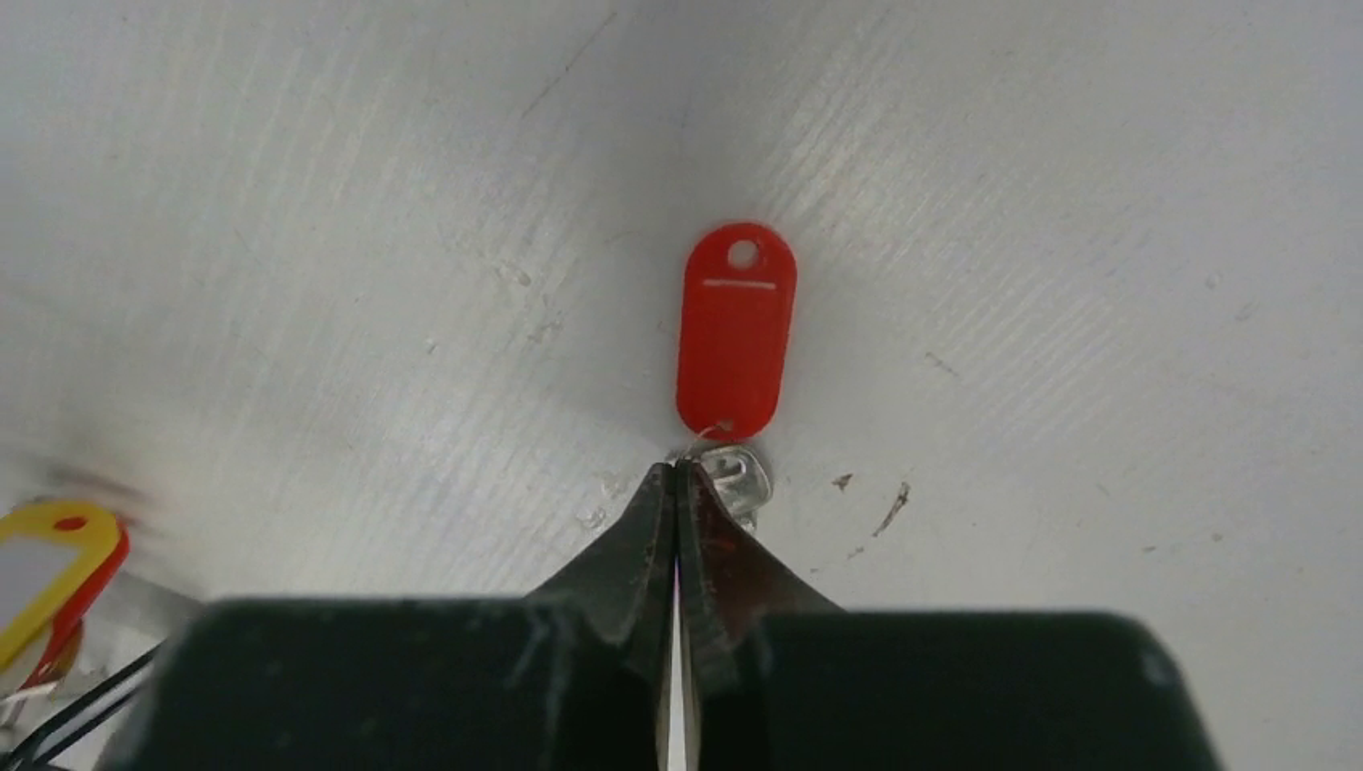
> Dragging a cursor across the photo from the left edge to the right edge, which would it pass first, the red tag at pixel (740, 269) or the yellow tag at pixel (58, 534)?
the yellow tag
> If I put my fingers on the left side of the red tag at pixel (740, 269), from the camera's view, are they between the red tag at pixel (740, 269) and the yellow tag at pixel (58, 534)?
yes
